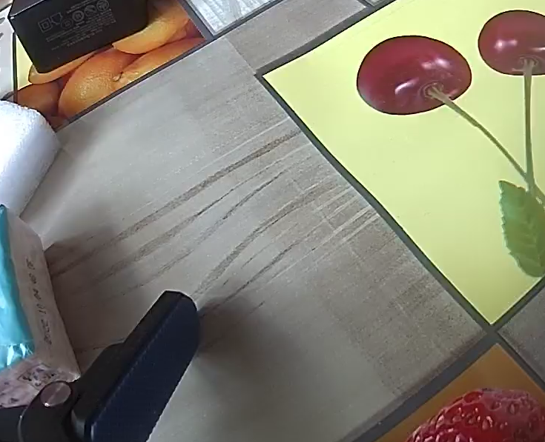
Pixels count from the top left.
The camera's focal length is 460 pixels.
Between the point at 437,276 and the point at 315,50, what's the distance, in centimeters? 9.9 cm.
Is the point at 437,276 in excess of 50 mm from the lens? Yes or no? Yes.
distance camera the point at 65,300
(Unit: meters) 0.135 m.
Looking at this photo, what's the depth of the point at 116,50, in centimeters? 19.9 cm.
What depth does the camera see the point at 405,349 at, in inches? 4.1 in.
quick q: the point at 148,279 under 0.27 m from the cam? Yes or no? Yes.
